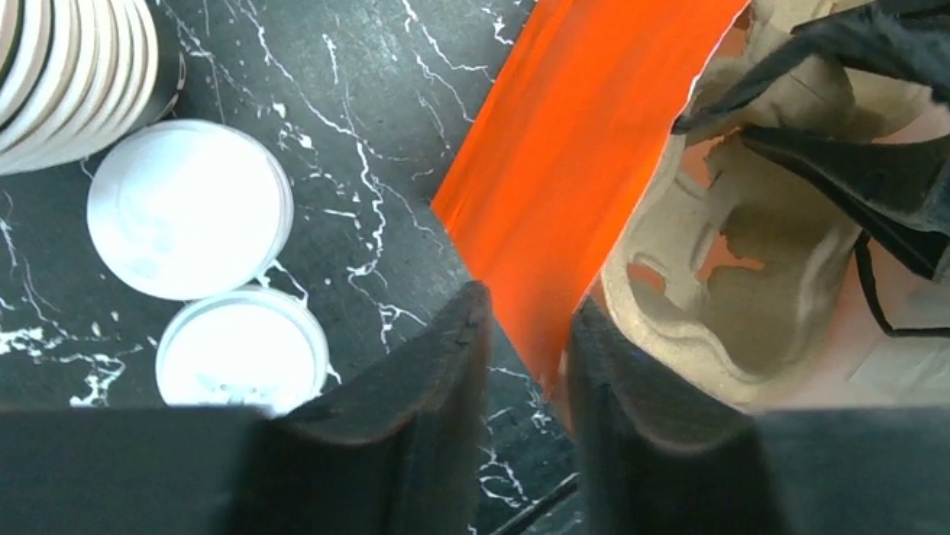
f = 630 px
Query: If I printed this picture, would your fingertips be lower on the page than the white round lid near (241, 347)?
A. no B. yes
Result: A
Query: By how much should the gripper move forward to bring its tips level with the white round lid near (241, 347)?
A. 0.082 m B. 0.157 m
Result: A
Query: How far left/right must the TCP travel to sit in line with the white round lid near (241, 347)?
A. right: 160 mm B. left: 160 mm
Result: B
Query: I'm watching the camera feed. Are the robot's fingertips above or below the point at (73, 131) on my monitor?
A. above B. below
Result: B
